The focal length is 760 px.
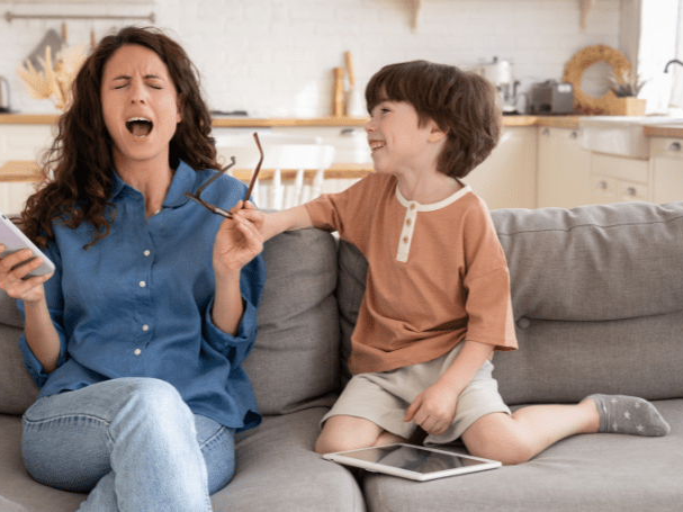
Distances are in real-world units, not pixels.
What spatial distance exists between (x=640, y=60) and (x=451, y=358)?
4.28 metres

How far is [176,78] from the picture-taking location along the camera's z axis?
1.50 metres

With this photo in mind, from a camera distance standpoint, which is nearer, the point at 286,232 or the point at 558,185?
the point at 286,232

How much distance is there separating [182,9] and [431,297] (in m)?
4.26

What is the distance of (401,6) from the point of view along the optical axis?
5.28m

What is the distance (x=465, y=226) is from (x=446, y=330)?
205mm

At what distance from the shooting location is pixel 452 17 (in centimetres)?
532

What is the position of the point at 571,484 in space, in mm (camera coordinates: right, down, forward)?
(359, 358, 1199)

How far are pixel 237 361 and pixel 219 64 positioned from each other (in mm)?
4114

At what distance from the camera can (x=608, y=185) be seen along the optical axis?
3.98 m

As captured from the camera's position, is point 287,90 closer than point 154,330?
No

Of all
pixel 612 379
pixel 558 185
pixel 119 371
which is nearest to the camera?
pixel 119 371

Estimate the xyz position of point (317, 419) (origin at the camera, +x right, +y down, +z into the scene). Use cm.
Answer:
(-5, 33, 152)

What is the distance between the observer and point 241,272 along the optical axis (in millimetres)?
1468

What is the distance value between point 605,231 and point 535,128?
11.2ft

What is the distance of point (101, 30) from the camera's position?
16.8 feet

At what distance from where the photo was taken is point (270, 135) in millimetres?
2932

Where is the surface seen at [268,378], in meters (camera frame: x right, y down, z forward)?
(-0.15, 0.25, 1.55)

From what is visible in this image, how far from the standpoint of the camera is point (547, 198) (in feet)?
15.7

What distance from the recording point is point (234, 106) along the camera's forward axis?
17.3 ft

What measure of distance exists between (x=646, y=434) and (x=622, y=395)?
0.38ft

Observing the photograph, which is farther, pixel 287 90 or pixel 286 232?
pixel 287 90

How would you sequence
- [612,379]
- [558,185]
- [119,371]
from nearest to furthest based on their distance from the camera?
[119,371] < [612,379] < [558,185]
